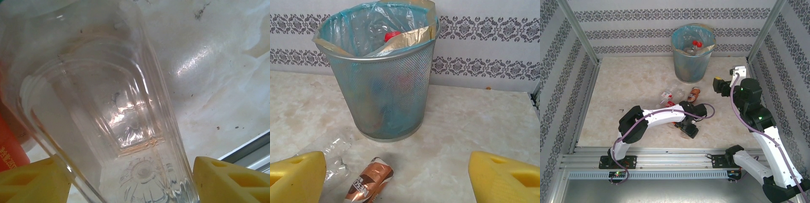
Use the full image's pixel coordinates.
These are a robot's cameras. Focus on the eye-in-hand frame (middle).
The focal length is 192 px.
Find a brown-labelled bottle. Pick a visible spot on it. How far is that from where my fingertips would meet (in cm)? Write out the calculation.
Where the fingertips would meet: at (397, 160), depth ≈ 9.3 cm
Brown-labelled bottle: at (368, 184), depth ≈ 37.8 cm
Ahead = object depth - fingertip depth = 37.8 - 9.3 = 28.5 cm
Right of the fingertips ≈ -5.6 cm
Down from the fingertips ≈ 15.6 cm
Total distance = √(ahead² + right² + down²) = √(28.5² + (-5.6)² + 15.6²) = 33.0 cm
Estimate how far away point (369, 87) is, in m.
0.37
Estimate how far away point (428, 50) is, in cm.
35.0
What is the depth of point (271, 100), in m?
0.66
